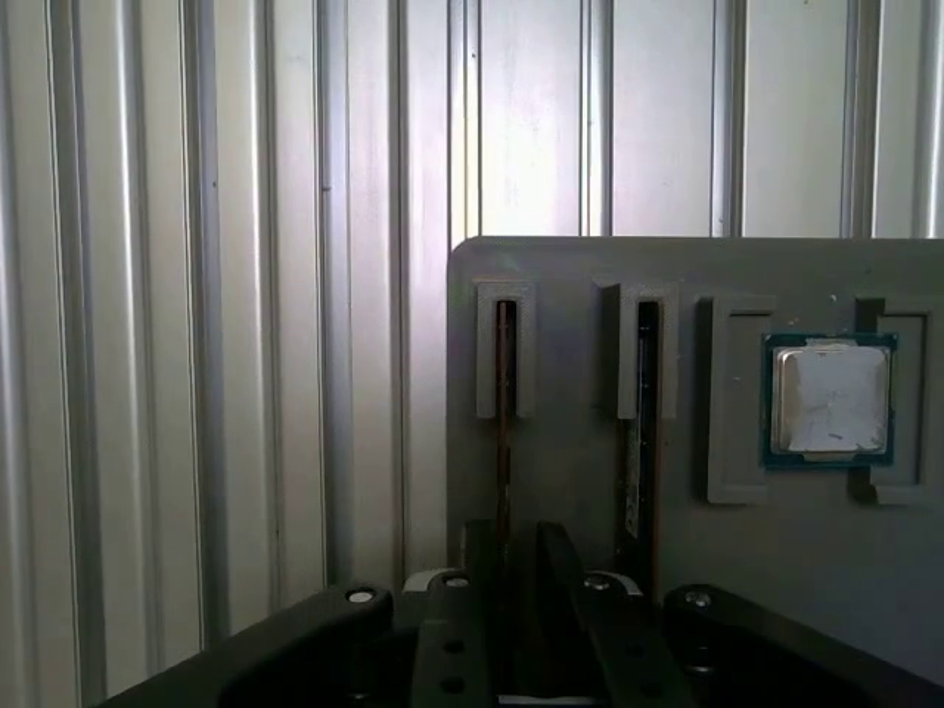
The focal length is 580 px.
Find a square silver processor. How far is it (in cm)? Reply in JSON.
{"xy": [831, 384], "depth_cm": 15.5}
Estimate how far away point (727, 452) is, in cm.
16.0
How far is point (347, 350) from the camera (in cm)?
17.5
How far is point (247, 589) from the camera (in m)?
0.180
